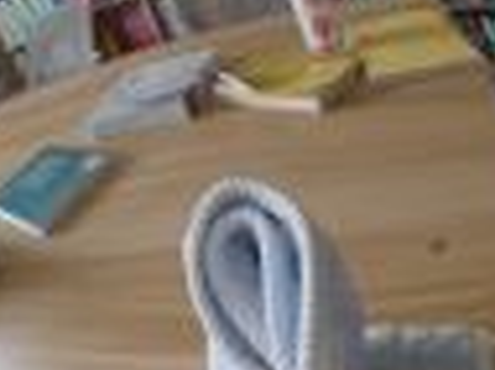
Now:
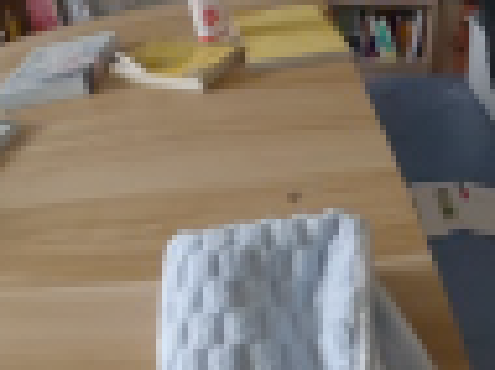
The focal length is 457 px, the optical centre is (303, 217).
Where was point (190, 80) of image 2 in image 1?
[305, 101]
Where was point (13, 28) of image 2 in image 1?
[111, 47]
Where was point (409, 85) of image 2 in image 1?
out of view
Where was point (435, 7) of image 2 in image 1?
out of view
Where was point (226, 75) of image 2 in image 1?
[346, 93]
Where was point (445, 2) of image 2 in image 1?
out of view
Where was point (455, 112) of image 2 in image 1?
out of view
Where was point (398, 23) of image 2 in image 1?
out of view
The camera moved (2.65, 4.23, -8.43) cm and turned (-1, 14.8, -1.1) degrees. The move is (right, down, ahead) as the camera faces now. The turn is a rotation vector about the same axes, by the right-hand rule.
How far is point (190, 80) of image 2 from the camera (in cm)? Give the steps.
In image 1: (305, 101)
Lens distortion: too large to triangulate
Depth by eye ≈ 69.5 cm
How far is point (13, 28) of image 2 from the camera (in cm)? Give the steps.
In image 1: (111, 47)
Lens distortion: too large to triangulate
Depth by eye ≈ 186.3 cm
